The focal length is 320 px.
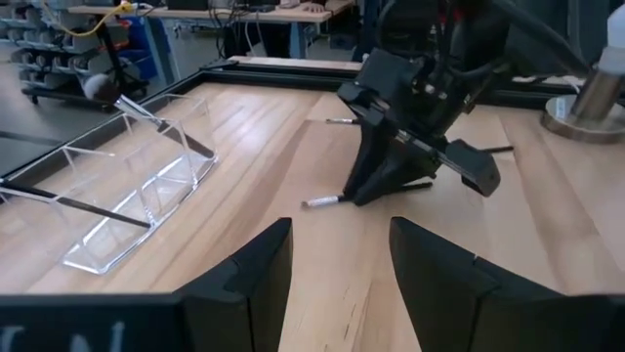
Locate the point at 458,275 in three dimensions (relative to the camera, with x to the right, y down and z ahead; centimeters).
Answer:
(3.0, 2.0, 6.6)

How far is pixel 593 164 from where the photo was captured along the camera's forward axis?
13.99 inches

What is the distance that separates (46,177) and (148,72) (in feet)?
9.709

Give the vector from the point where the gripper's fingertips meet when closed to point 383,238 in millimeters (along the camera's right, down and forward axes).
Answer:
(49, 32, 165)

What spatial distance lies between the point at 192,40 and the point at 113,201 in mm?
4182

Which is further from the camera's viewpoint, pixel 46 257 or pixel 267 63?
pixel 267 63

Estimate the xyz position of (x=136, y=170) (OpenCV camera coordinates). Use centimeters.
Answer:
(-21.1, -1.0, 37.1)

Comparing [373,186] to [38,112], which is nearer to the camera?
[373,186]

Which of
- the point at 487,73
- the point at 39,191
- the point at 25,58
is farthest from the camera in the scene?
the point at 25,58

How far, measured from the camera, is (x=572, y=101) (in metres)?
0.434

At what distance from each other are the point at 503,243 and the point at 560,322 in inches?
10.22

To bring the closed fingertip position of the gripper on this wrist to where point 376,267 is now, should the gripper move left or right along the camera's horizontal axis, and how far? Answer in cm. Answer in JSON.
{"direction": "right", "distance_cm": 3.8}

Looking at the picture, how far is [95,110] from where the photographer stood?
2551 mm

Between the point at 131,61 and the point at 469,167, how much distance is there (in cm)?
318.9

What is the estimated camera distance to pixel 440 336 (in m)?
0.074

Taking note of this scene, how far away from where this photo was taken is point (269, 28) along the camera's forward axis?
1.986 metres

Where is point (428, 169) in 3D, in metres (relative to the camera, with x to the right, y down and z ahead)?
(0.103, -0.008, 0.289)

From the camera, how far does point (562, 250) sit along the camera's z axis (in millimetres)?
257

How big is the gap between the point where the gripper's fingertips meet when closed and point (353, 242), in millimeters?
168

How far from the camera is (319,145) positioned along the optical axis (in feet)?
1.334

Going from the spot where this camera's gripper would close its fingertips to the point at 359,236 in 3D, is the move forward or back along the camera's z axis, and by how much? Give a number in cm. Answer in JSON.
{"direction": "forward", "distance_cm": 16.8}

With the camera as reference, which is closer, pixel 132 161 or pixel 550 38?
pixel 550 38

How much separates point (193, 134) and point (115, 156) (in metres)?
0.100

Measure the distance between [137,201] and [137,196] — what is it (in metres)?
0.010

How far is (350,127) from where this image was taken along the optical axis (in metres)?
0.442

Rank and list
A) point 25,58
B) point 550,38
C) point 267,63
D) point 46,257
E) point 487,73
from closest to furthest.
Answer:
point 550,38, point 487,73, point 46,257, point 267,63, point 25,58

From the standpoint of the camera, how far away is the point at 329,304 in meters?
0.225
